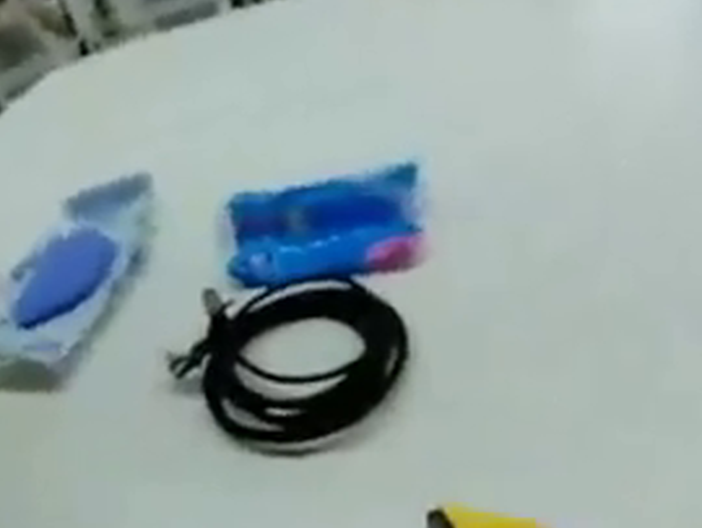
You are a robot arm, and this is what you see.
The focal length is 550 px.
estimated depth of point (x=89, y=279) ... 15 inches.
point (x=370, y=105) rearward offset from point (x=651, y=126) ... 5 inches.
point (x=334, y=378) camera distance ... 11 inches.
larger camera distance point (x=443, y=175) or point (x=477, y=308) ... Point (x=443, y=175).
